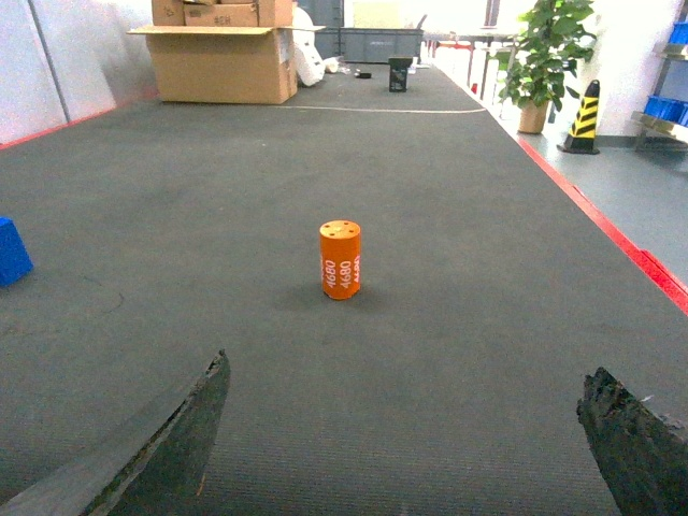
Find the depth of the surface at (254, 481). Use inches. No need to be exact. 13 inches.
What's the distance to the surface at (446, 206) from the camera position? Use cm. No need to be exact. 75 centimeters.
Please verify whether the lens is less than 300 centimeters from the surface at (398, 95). Yes.
